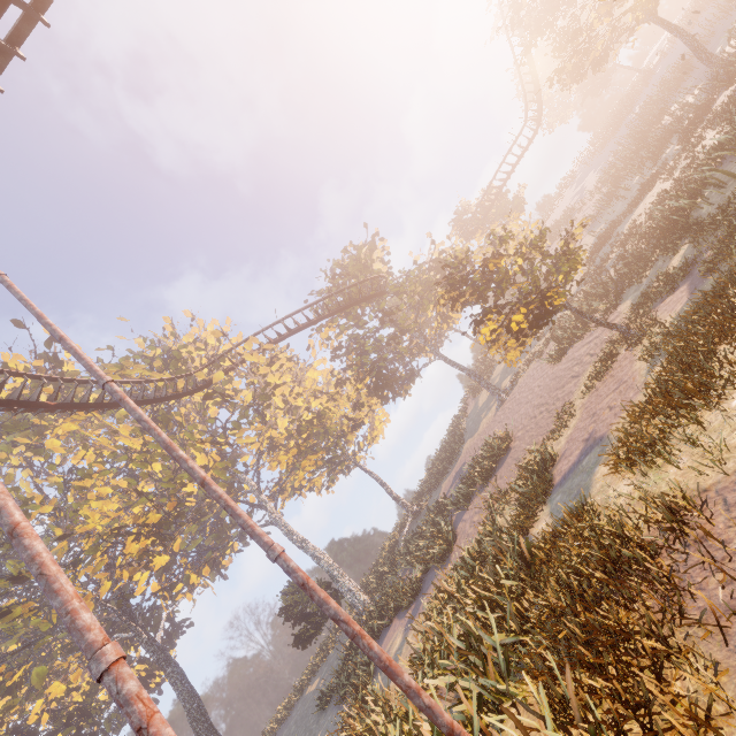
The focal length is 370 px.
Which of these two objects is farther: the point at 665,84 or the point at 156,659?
the point at 665,84

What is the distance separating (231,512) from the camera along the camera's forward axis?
485 centimetres

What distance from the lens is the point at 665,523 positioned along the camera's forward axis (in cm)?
518

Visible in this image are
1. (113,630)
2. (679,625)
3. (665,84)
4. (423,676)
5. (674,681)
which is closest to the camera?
(674,681)

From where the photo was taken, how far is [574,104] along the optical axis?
6119 centimetres

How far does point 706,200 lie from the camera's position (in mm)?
14188

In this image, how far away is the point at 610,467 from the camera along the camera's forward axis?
24.7 ft

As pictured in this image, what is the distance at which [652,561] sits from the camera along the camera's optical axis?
4527mm

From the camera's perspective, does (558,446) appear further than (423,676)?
Yes

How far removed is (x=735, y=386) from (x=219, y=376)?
92.9 feet

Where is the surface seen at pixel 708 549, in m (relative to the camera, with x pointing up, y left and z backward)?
(-2.14, -4.02, -4.34)

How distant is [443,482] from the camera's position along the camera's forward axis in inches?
1344

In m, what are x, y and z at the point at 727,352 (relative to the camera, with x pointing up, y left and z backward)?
(0.28, -6.45, -6.60)

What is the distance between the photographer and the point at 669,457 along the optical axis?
5.67m

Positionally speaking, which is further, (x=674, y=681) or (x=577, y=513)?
(x=577, y=513)

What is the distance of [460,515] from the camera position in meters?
21.0

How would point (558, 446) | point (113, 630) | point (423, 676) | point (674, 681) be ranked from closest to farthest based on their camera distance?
point (674, 681)
point (423, 676)
point (558, 446)
point (113, 630)

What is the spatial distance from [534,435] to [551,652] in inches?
544

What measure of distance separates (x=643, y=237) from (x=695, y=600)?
21.5 metres

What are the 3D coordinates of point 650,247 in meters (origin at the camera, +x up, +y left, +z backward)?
(5.59, -13.13, -17.11)

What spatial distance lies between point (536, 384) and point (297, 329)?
17629mm

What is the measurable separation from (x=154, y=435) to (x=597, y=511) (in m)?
8.07

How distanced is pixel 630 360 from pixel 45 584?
1488cm
